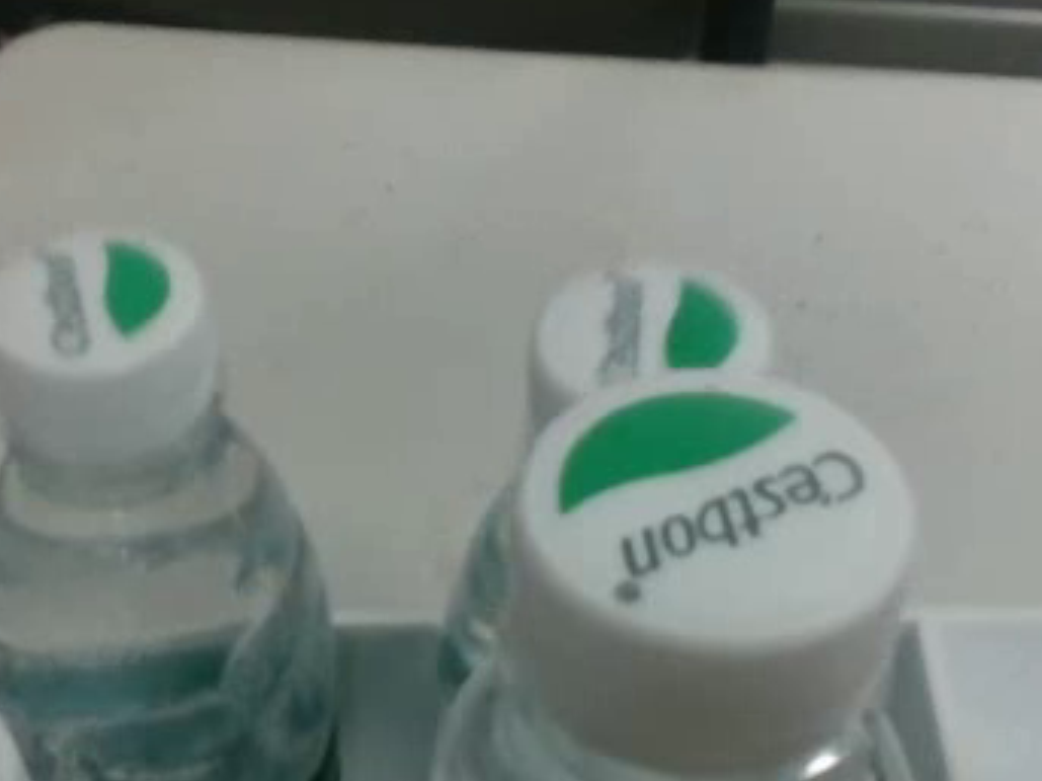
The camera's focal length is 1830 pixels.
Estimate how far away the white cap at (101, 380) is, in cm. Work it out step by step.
Physical span ≈ 3.2 cm
Edges: (101, 235), (101, 463)
Apparent span = 463 − 235 = 228 px
Distance = focal length × physical span ÷ apparent span = 1830 × 3.2 ÷ 228 = 25.7 cm
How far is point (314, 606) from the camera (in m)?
0.295
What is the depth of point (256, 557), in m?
0.277
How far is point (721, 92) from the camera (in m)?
0.594
